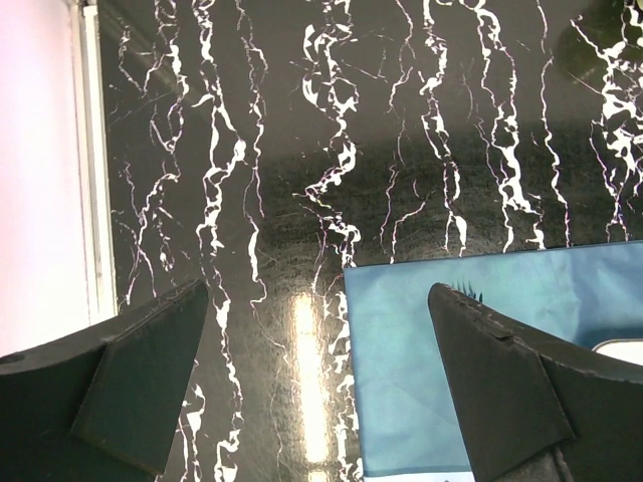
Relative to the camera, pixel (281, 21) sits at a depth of 38.4 cm.
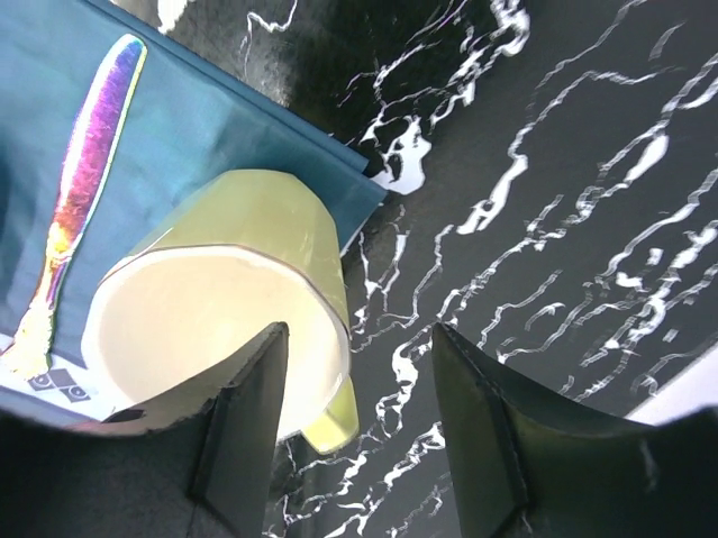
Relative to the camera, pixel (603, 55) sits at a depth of 20.7 cm.
